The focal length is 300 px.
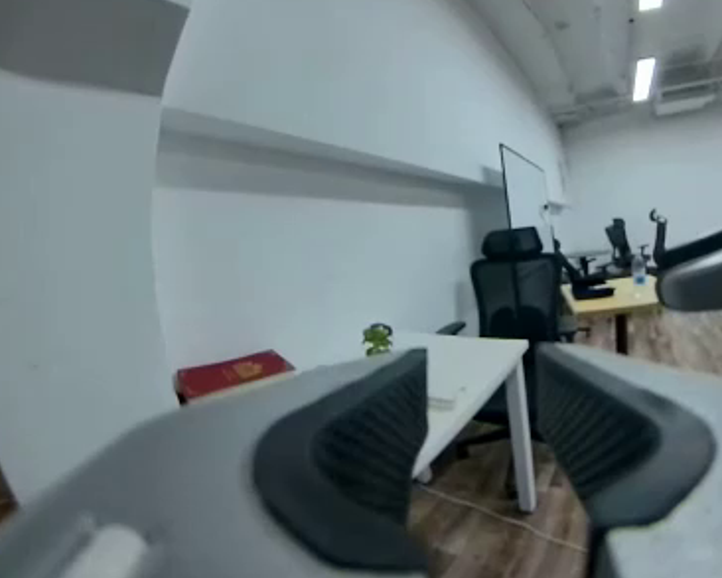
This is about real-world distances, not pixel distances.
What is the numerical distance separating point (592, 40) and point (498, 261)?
275.8 cm

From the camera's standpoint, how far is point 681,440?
0.042 m

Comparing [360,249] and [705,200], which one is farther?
[705,200]

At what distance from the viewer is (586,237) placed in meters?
3.394

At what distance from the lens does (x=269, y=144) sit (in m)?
0.875

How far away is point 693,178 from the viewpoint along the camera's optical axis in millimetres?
2123

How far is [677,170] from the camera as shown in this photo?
7.431 feet

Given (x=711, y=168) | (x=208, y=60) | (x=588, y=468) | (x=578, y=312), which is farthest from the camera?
(x=711, y=168)

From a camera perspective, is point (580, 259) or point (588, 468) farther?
point (580, 259)

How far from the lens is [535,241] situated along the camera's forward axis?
130.8cm

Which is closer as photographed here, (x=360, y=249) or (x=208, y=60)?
(x=208, y=60)

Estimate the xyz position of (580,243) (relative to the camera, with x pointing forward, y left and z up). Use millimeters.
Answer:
(3469, -3116, 516)

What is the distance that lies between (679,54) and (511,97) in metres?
2.501

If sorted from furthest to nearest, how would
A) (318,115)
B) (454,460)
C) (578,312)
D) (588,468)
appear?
1. (454,460)
2. (578,312)
3. (318,115)
4. (588,468)

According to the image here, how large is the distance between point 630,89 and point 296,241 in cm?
448.8

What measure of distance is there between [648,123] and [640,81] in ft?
4.603

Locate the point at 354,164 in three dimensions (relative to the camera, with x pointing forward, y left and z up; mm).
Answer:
(1142, 47, 486)

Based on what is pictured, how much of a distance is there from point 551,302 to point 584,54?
9.775 ft

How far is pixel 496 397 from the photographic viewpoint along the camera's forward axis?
1166 millimetres

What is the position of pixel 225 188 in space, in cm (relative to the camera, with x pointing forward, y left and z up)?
(86.1, 40.7, 26.9)

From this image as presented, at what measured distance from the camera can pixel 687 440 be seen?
0.133 feet

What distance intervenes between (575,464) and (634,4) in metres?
3.434

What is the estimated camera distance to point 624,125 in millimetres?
2690
